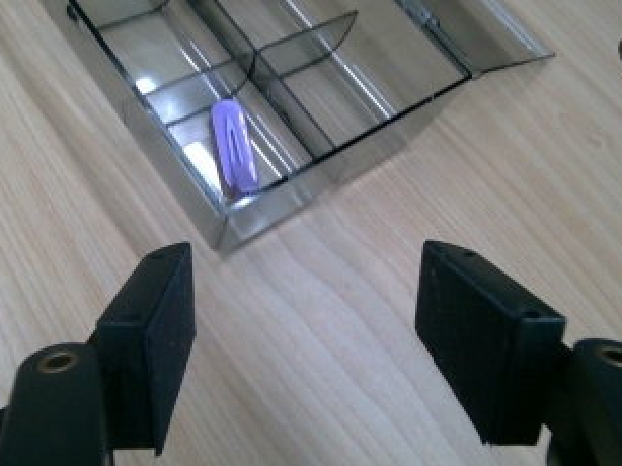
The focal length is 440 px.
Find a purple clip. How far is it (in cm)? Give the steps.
Position in the image: (229, 116)
Endpoints: (217, 150), (250, 143)
Apparent size = √((250 - 217)² + (150 - 143)²) = 34 px
Actual size ≈ 1.4 cm
Distance from the camera = focal length · actual size / apparent size = 440 · 1.4 / 34 = 18.1 cm
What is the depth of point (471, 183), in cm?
21.4
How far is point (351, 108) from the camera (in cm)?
21.1
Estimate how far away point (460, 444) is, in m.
0.167
